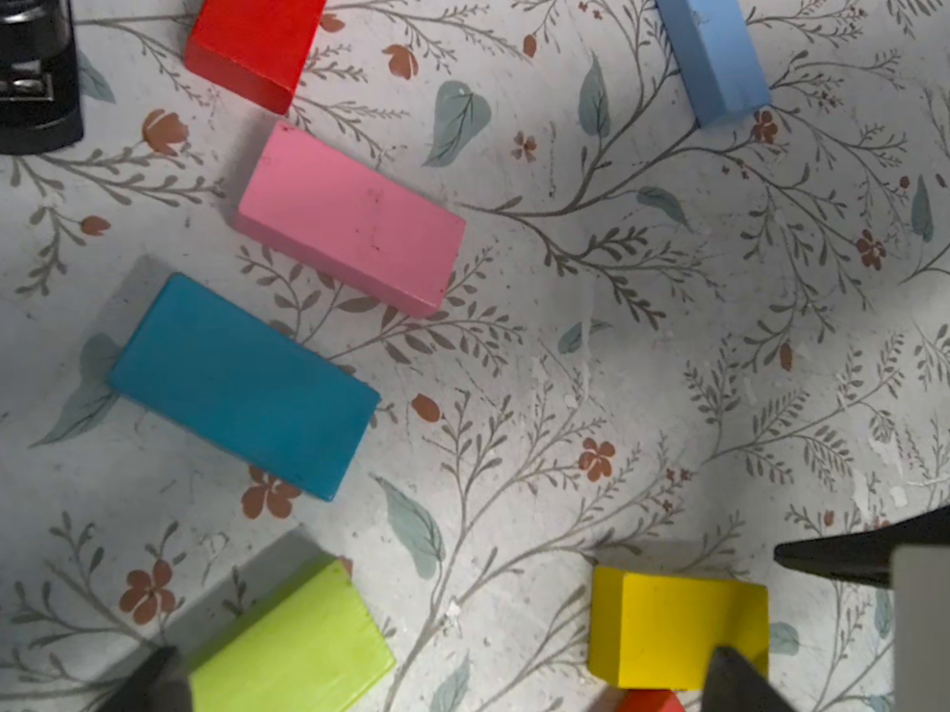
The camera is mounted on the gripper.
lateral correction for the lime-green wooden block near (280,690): left
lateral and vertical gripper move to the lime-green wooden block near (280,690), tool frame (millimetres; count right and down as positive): [-38, 52]
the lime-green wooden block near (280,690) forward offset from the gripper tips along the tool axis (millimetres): 34
